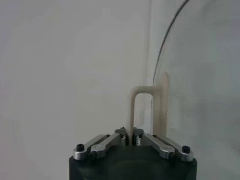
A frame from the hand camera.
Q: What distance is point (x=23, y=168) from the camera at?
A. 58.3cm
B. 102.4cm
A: A. 58.3cm
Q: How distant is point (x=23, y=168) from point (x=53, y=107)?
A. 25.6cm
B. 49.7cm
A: A. 25.6cm
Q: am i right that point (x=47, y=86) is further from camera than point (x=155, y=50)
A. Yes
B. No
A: A. Yes
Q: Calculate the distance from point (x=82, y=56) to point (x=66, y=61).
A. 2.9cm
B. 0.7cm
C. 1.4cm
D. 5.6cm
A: D. 5.6cm
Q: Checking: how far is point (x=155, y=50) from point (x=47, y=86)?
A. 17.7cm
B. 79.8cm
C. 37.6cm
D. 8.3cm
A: C. 37.6cm
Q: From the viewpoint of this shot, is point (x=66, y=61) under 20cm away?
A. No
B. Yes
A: A. No
